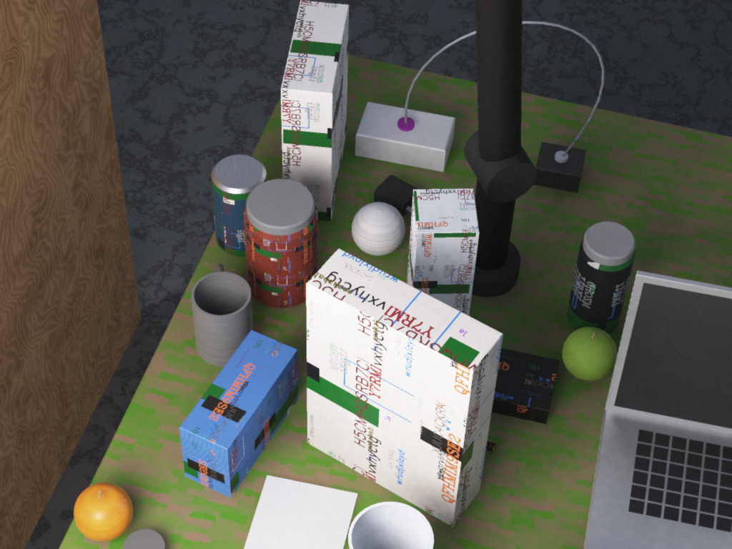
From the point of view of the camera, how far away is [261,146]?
79.30 inches

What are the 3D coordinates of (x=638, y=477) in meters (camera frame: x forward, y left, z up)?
(1.670, -0.302, -0.225)

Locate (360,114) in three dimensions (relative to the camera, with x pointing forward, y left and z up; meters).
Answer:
(2.060, 0.007, 0.219)

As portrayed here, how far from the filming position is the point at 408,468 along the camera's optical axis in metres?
1.611

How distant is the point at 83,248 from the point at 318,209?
62.8 centimetres

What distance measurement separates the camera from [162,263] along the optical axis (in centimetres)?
287.0

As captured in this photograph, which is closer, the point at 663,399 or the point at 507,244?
the point at 663,399

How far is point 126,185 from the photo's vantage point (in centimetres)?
300.1

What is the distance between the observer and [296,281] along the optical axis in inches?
70.62

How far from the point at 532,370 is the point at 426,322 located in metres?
0.319

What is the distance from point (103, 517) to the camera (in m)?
1.576

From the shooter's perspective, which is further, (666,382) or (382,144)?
(382,144)

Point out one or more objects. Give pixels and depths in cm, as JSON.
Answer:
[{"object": "box", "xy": [399, 384], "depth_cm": 151.5}]

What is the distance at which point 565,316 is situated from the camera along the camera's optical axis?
1836 millimetres

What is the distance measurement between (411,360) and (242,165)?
0.450 metres

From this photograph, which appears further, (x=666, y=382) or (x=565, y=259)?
(x=565, y=259)

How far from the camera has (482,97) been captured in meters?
1.628

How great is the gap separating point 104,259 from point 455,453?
1125mm
